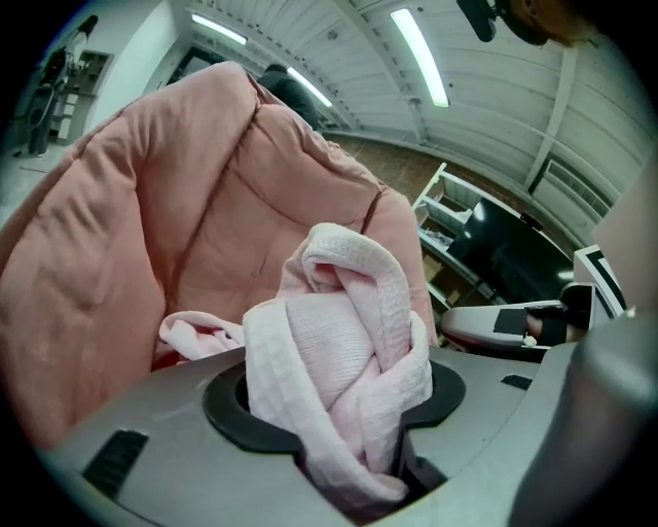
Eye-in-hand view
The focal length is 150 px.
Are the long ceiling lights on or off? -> The long ceiling lights are on.
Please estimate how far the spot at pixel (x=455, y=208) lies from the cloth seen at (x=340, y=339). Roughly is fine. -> In the real scene, the spot at pixel (x=455, y=208) and the cloth seen at (x=340, y=339) are separated by 277 centimeters, point to point.
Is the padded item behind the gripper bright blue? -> No, it is a salmon-pink colour.
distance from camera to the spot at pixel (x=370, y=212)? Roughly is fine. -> Measured from the camera, the spot at pixel (x=370, y=212) is 43 centimeters away.
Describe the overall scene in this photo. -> A wide, curved view shows a pale pink cloth bunched up in the gripper, with a large padded salmon-pink item behind it. Beyond that is an indoor room with a white ceiling, long lights, a shelf unit and a large dark screen. A person is standing in the background on the left.
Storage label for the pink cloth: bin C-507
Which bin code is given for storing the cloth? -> Bin C-507
